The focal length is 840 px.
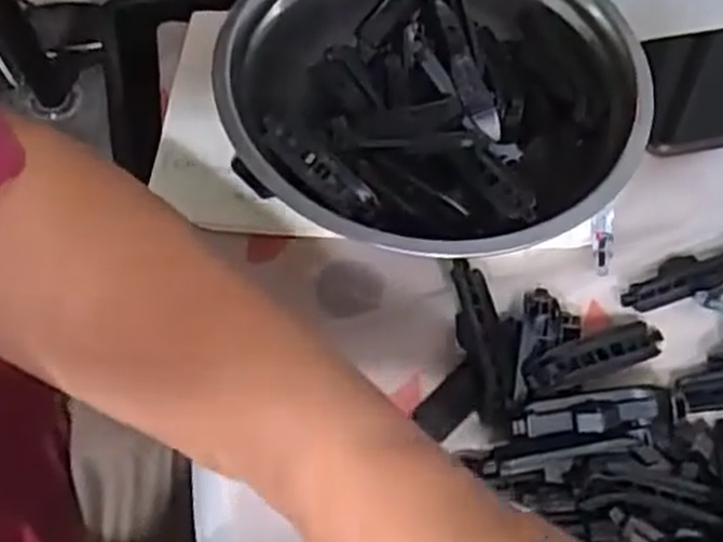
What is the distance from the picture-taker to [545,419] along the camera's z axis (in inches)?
14.35

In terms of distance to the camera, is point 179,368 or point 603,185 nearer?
point 179,368

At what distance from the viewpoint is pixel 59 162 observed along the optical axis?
298 millimetres

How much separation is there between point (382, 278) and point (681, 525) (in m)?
0.17

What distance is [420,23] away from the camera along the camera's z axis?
434 millimetres

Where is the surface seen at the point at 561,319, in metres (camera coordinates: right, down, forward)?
(0.092, 0.021, 0.383)

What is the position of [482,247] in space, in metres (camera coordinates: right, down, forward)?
(0.052, -0.011, 0.353)

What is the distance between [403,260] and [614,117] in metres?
0.12

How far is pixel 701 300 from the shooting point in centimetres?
40.7

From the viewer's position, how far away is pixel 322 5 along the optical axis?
0.45 meters

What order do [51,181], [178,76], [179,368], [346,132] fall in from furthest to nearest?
[178,76] → [346,132] → [51,181] → [179,368]

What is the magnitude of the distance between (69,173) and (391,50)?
205mm

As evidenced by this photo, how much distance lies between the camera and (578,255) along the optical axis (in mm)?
416

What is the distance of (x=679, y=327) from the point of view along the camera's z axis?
40.4cm

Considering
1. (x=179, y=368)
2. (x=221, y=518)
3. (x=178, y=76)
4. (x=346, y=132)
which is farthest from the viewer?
(x=178, y=76)

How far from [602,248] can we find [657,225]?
44mm

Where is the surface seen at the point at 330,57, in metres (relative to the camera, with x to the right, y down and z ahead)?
(-0.016, -0.118, 0.454)

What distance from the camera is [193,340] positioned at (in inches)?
10.10

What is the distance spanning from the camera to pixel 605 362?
0.38 metres

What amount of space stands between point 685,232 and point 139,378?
0.28m

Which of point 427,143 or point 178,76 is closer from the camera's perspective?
point 427,143
